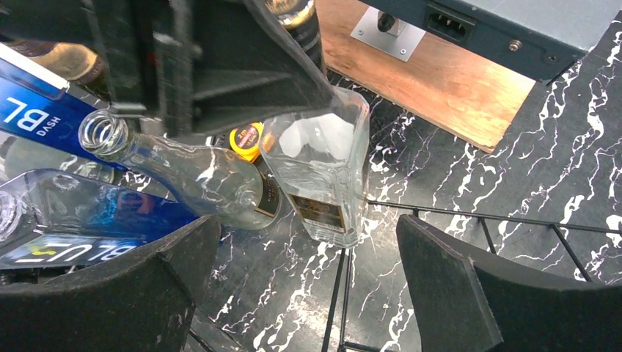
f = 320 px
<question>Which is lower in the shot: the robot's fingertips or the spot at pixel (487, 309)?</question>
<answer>The spot at pixel (487, 309)</answer>
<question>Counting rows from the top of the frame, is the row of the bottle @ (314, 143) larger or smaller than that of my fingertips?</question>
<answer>Smaller</answer>
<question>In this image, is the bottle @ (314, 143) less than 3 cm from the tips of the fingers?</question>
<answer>No</answer>
